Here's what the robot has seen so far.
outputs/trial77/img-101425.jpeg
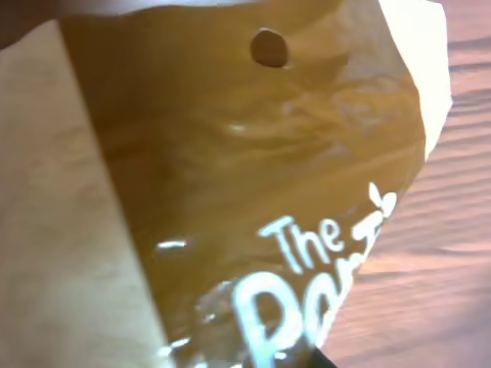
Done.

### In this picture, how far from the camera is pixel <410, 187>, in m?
Approx. 0.150 metres.

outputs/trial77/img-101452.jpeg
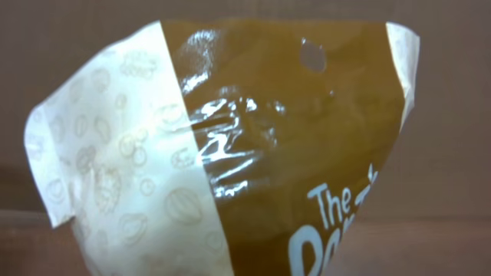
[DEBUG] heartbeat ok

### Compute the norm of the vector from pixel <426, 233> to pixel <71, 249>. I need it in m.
Approx. 0.715 metres.

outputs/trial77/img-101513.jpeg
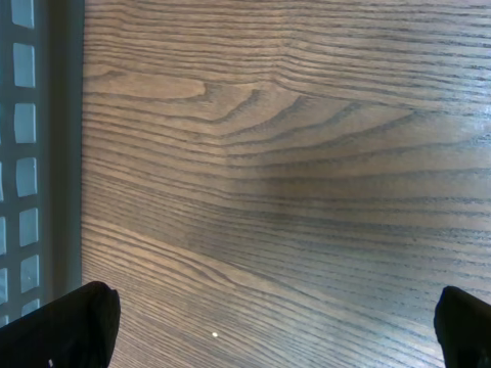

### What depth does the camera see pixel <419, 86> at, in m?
Approx. 0.167 metres.

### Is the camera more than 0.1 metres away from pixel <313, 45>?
Yep.

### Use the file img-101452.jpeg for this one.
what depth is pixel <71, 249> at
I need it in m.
Approx. 0.482 metres.

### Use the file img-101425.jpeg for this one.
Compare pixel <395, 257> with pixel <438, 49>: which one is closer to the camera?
Pixel <438, 49>.

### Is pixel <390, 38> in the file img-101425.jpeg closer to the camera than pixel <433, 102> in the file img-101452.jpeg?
Yep.

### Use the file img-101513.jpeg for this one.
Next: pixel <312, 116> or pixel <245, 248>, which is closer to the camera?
Pixel <312, 116>.

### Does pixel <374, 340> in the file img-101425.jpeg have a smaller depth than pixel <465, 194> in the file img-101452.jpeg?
Yep.

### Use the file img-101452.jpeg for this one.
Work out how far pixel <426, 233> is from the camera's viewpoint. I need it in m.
Approx. 0.512 metres.

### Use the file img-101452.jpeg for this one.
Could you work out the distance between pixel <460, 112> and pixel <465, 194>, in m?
Approx. 0.209 metres.

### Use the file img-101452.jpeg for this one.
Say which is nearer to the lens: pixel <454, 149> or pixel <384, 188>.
Pixel <454, 149>.

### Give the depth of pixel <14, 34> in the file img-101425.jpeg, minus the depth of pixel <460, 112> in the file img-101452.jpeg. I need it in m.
-0.237 metres.

